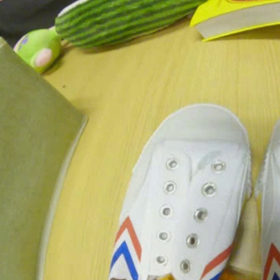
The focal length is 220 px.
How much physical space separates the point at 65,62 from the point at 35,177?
36.9cm

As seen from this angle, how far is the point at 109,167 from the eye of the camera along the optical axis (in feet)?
0.77

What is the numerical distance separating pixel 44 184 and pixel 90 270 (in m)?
0.12

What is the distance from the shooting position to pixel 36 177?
23.0 cm

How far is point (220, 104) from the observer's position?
21.1 centimetres

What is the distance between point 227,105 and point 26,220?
25.5 cm

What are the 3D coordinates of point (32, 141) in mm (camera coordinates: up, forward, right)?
(5, 226, -119)

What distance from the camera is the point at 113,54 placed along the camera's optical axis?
38.0 cm

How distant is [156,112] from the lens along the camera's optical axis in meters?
0.24

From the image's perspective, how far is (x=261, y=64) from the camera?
0.22m

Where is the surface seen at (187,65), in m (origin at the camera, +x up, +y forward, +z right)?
(0.111, 0.269, 0.054)

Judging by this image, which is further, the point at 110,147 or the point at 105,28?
the point at 105,28

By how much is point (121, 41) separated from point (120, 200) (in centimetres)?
33.0

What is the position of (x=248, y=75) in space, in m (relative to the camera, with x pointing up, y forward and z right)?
(0.088, 0.218, 0.113)

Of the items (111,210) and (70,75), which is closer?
(111,210)

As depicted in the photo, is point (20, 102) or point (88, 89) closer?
point (20, 102)

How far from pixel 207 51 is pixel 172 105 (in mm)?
115

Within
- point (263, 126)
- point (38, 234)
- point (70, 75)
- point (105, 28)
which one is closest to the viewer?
point (263, 126)

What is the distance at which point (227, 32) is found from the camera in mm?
261

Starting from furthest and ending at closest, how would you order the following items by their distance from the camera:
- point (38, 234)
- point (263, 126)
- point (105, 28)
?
1. point (105, 28)
2. point (38, 234)
3. point (263, 126)

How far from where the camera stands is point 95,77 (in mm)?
360

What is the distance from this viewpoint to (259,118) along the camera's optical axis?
18.3cm

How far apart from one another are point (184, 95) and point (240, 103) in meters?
0.06
